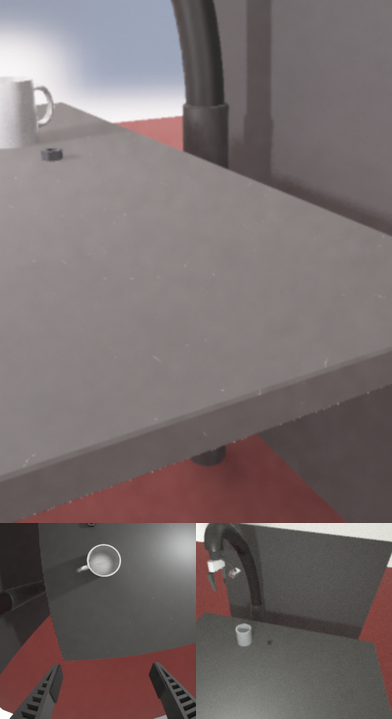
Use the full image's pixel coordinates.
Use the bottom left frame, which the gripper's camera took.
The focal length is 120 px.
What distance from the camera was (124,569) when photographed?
1.159 ft

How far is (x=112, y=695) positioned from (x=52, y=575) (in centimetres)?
221.8

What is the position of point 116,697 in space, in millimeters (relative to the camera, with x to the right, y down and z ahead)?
(363, 1462, 1944)

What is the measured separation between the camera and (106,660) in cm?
153.7

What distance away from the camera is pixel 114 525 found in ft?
0.96

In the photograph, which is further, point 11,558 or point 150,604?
point 11,558

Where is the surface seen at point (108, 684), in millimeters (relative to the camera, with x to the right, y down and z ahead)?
(174, 1026, 1750)

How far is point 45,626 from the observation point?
1.32m

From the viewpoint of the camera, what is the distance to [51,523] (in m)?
0.28

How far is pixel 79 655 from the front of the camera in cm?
48.8

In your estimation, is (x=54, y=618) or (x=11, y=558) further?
(x=11, y=558)

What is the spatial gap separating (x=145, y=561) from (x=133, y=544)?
0.07 meters

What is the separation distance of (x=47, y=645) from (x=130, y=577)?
138.5 centimetres

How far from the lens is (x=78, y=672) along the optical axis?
162.8cm

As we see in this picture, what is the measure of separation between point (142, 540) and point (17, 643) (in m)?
0.80

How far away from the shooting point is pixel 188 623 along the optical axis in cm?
43.7

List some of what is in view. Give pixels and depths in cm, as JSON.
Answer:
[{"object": "mug", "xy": [102, 561], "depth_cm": 33.9}]

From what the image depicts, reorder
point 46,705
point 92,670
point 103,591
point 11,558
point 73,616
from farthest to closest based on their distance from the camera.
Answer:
point 92,670 > point 11,558 > point 73,616 > point 103,591 > point 46,705
